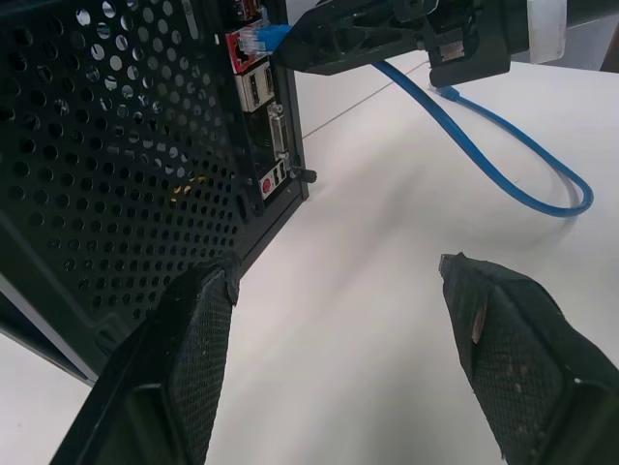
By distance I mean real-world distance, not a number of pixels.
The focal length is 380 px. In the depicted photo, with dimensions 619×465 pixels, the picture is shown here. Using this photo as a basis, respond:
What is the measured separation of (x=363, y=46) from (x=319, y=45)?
0.020 meters

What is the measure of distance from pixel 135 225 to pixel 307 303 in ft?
0.340

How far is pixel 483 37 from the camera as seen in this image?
0.436ft

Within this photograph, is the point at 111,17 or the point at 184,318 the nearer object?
the point at 184,318

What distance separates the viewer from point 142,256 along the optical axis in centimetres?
17.3

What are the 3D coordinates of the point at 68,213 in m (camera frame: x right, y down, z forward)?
(-0.088, -0.007, 0.137)

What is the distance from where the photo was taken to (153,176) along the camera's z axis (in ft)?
0.557

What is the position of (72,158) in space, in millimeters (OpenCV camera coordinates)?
(-85, -27, 135)

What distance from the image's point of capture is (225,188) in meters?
0.219

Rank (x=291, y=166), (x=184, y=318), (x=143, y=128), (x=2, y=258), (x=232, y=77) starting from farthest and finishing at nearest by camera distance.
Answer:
(x=291, y=166) > (x=232, y=77) > (x=143, y=128) > (x=2, y=258) > (x=184, y=318)

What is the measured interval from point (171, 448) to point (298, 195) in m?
0.235

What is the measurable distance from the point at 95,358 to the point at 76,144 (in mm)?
90

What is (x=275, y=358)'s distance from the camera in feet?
0.645

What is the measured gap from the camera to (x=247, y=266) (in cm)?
24.8

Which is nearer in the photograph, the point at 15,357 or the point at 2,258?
the point at 2,258

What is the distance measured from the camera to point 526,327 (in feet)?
0.211

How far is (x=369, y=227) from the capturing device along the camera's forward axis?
26.7 centimetres

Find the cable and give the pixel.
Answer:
[512, 128]
